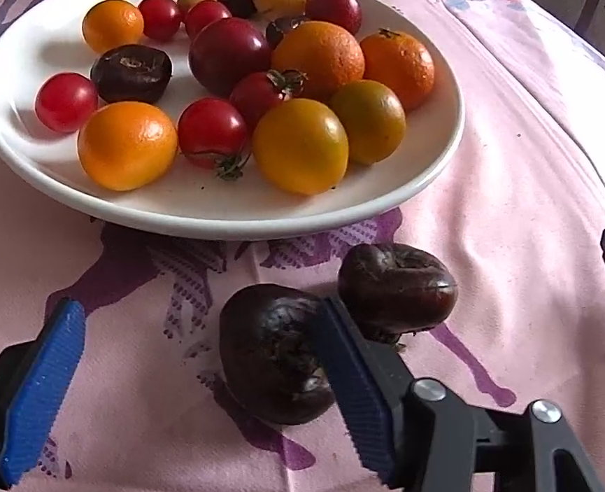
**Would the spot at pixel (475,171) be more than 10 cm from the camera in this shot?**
Yes

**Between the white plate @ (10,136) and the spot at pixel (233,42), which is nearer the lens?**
The white plate @ (10,136)

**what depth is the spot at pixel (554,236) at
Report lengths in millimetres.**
209 mm

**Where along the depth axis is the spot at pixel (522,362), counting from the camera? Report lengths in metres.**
0.161 m

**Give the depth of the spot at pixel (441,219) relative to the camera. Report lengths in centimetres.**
19.9 cm

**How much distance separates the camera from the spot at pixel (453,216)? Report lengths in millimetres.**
202 mm

